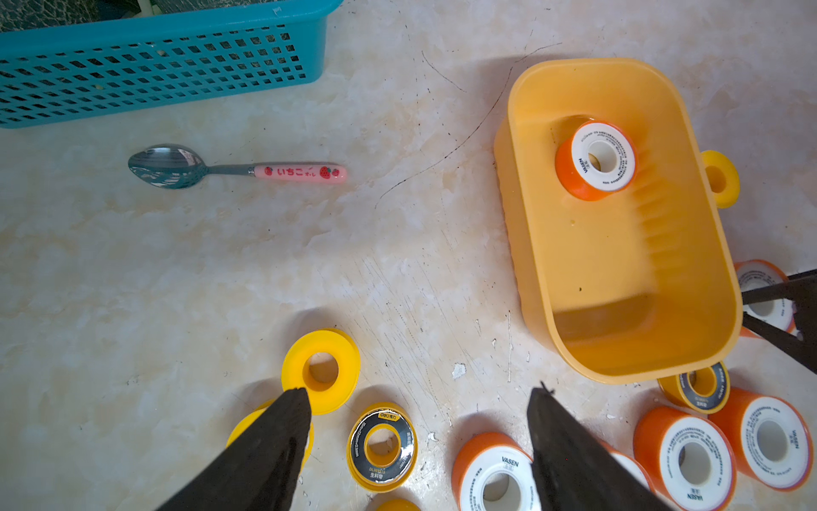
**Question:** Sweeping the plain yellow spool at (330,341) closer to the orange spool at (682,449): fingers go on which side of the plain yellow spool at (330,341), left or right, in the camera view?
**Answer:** left

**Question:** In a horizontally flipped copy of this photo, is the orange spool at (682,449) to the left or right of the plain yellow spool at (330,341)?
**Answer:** left

